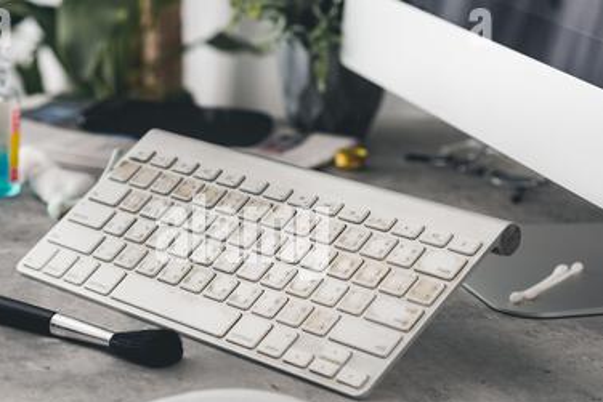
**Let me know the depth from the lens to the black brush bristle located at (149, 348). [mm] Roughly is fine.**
~929mm

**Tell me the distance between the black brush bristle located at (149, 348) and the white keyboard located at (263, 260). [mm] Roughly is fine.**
~92mm

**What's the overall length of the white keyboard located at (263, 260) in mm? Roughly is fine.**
~243mm

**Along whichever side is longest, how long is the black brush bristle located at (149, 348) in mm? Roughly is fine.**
~36mm

